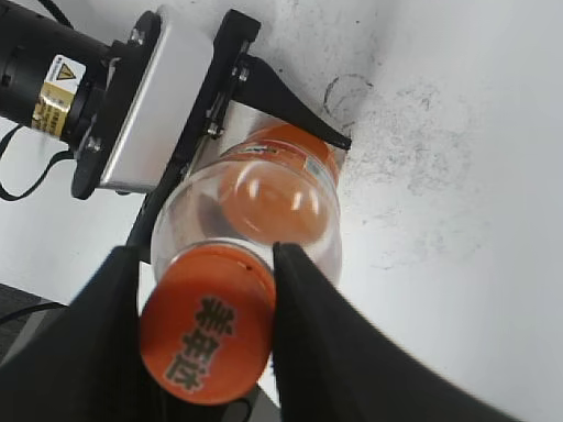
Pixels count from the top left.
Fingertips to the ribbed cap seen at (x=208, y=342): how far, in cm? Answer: about 1.7 cm
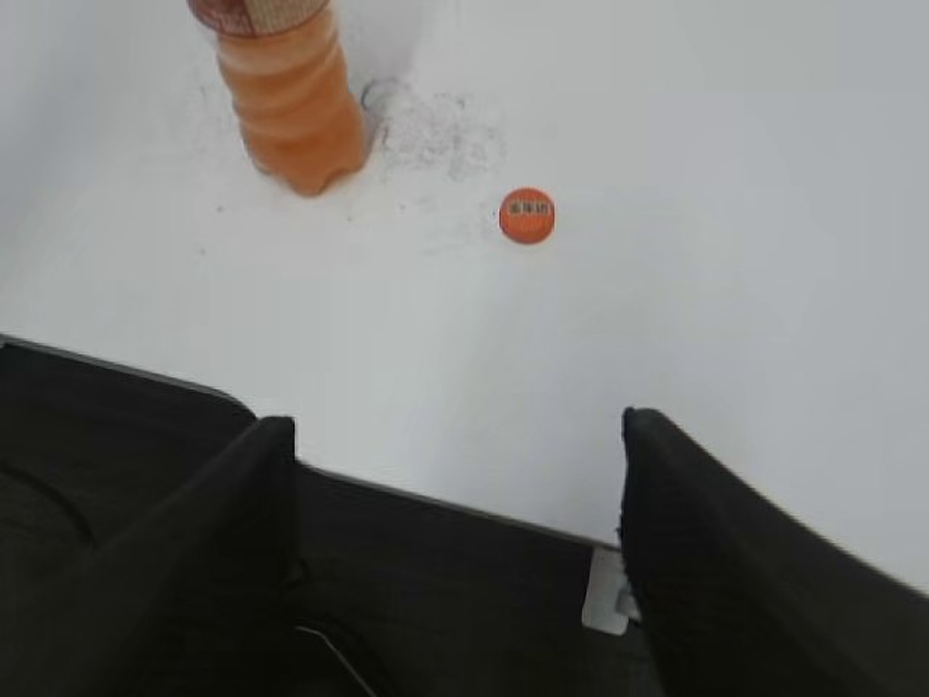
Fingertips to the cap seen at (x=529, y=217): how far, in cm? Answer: about 25.8 cm
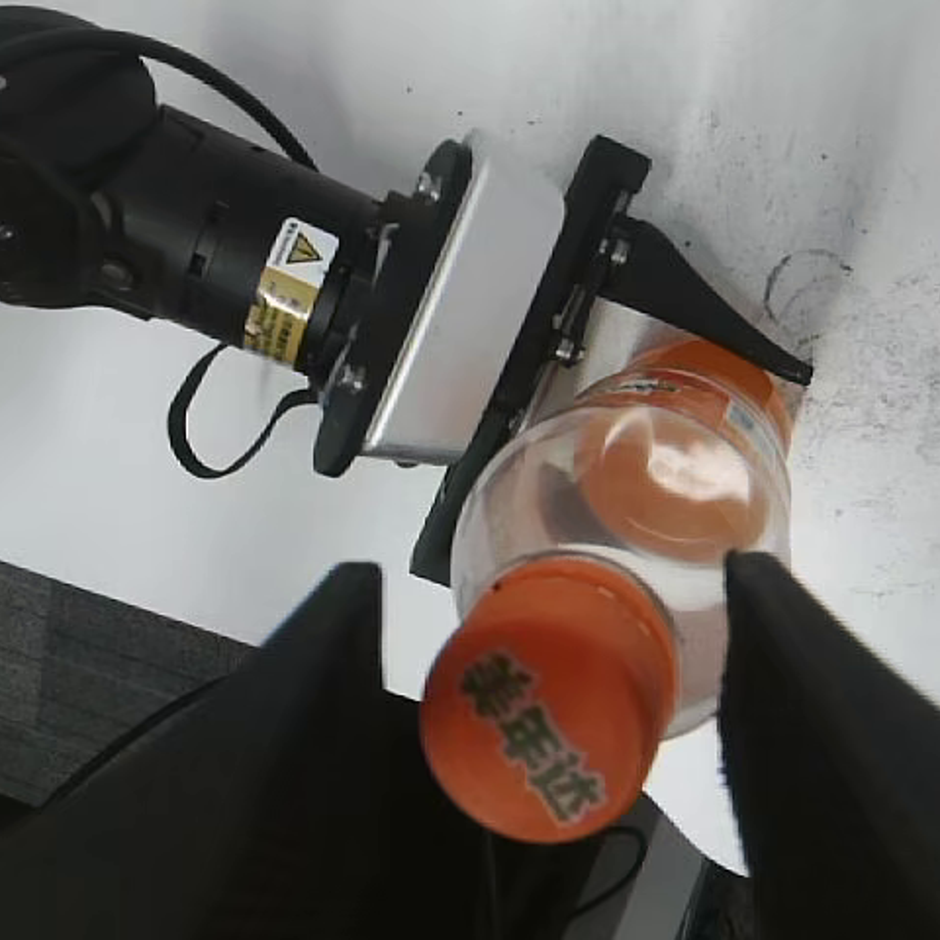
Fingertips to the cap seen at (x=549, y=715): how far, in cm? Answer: about 1.7 cm
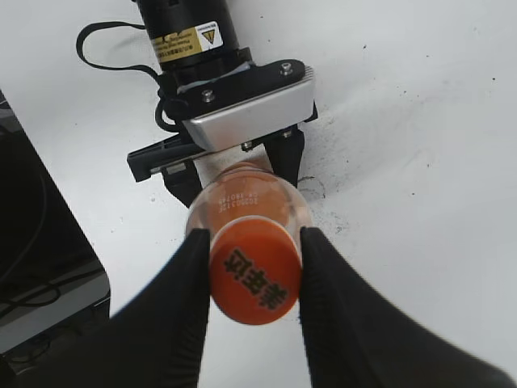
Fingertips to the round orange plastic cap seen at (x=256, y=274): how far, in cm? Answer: about 0.9 cm
